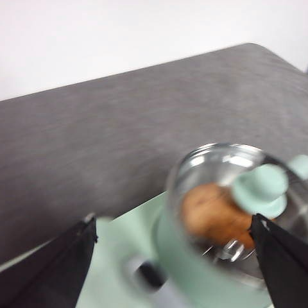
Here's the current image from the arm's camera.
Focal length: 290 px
Compute the lateral displacement of the lid at (297, 212) from the center of the fingertips.
[A] left: 5.2 in
[B] right: 5.2 in
B

Tool tip moves 5 in along its heading. Still short of the lid at (297, 212) afterwards?
[A] No
[B] Yes
B

